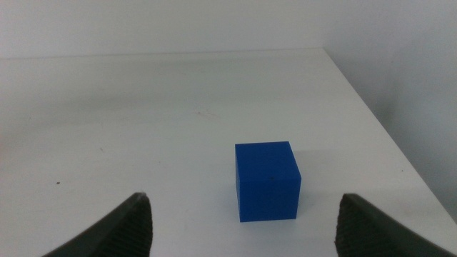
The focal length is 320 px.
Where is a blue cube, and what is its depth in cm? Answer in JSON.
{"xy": [266, 181], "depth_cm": 26.1}
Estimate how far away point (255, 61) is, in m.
0.591
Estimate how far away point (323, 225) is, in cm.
28.4
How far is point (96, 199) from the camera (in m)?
0.314
